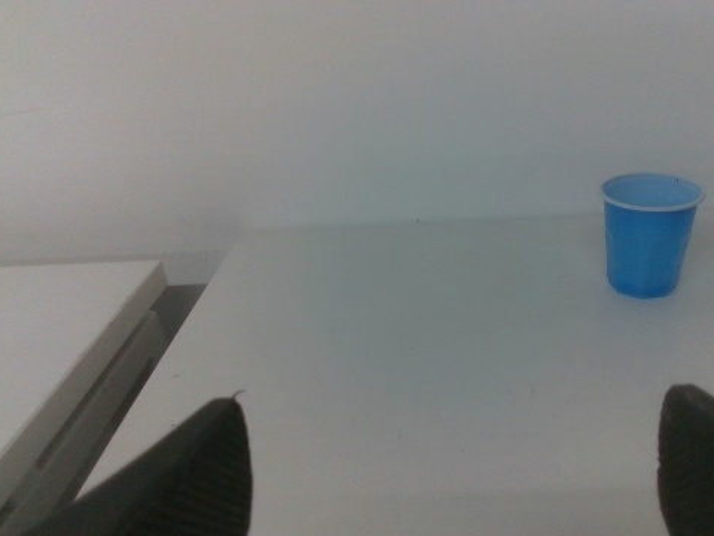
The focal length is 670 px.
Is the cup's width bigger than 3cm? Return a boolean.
true
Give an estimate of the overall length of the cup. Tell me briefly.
Roughly 9.5cm.
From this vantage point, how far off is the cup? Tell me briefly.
It's about 47.9cm away.
